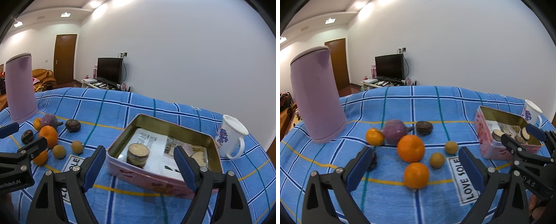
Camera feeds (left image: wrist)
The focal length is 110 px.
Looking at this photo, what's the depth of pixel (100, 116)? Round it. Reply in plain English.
The camera is separated from pixel (100, 116) by 28 cm.
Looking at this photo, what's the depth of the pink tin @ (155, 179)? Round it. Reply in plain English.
The camera is separated from the pink tin @ (155, 179) by 12 cm.
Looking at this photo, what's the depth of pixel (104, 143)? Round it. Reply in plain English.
The camera is separated from pixel (104, 143) by 22 cm.
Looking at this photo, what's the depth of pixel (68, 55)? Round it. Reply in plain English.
The camera is separated from pixel (68, 55) by 289 cm.
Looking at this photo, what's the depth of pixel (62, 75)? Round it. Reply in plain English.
The camera is separated from pixel (62, 75) by 313 cm.
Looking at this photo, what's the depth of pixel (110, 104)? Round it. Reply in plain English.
The camera is separated from pixel (110, 104) by 30 cm.
